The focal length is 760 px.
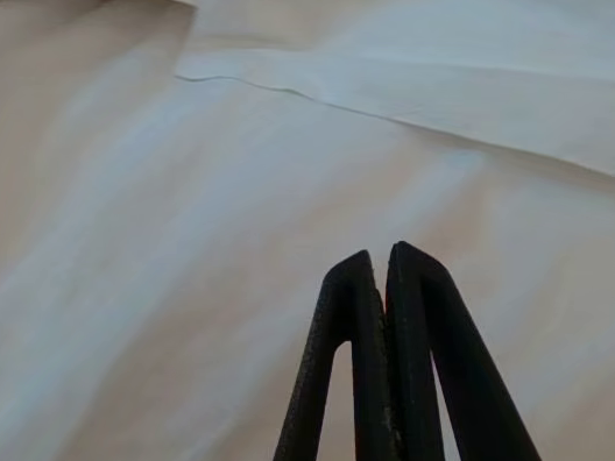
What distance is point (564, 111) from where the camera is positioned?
237mm

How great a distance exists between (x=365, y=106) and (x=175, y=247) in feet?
0.267

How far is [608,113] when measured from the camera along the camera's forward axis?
9.28 inches

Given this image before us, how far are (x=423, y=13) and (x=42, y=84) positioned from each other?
4.73 inches

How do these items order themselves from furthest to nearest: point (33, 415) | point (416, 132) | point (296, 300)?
point (416, 132) → point (296, 300) → point (33, 415)

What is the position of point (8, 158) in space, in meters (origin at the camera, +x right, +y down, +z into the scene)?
(-0.083, -0.019, 0.213)

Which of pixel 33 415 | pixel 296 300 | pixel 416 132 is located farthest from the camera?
pixel 416 132

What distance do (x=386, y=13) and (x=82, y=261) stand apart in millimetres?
126

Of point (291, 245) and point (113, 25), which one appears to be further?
point (113, 25)

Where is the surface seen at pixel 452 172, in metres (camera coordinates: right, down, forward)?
(0.044, -0.017, 0.233)

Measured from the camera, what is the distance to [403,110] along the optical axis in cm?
24.3

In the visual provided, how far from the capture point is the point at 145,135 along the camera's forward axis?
22.8 centimetres

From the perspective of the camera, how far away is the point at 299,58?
0.831 feet

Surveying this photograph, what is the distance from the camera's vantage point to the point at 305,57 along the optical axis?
253mm

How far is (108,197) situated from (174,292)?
0.127 ft

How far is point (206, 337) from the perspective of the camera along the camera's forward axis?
0.182 meters

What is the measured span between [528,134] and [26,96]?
0.152 meters

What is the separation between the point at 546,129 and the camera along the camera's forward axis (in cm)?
23.7

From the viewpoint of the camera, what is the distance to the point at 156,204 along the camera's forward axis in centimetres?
20.9

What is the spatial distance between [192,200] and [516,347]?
9.9cm

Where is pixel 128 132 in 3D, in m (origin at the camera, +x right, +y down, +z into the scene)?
(-0.053, -0.029, 0.229)

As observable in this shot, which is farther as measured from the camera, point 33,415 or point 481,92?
point 481,92

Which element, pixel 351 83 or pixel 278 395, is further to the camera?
pixel 351 83
